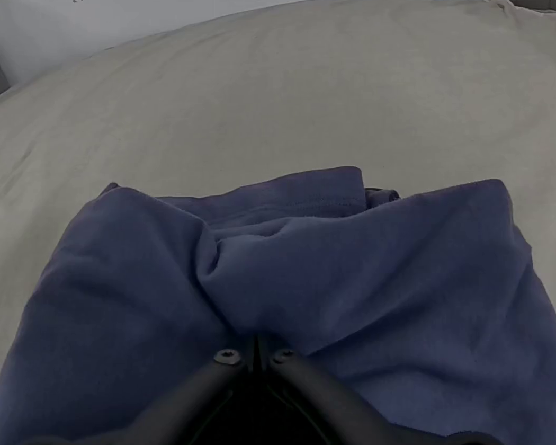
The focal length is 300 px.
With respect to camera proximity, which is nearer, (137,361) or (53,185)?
(137,361)

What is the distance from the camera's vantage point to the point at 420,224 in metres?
0.10

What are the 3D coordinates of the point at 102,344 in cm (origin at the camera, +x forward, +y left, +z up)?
(9.0, 6.1, -4.4)

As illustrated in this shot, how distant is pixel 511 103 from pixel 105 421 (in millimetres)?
355

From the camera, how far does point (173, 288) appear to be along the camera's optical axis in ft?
0.35

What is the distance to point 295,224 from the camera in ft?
0.36

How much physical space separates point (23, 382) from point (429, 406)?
14.6cm

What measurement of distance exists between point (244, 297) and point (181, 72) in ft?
1.21

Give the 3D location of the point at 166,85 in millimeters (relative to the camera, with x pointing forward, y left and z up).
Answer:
(341, 142, 174)

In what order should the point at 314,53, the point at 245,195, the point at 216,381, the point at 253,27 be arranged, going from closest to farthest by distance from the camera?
1. the point at 216,381
2. the point at 245,195
3. the point at 314,53
4. the point at 253,27

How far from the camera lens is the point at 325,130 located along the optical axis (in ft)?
0.71

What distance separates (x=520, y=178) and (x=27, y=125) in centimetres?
66.1

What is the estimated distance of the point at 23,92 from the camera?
0.69m

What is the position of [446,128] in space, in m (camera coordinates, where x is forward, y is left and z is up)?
(0.200, -0.129, 0.069)

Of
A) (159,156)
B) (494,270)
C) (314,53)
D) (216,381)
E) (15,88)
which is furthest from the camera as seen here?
(15,88)

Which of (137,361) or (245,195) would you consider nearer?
(137,361)

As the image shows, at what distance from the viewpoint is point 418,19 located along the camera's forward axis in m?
0.43

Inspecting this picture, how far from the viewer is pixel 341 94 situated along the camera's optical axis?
0.25 metres

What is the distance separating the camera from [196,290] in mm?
112

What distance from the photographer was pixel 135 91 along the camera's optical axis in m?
0.35

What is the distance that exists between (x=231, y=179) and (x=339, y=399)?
15.5 cm

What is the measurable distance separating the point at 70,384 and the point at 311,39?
1.510ft
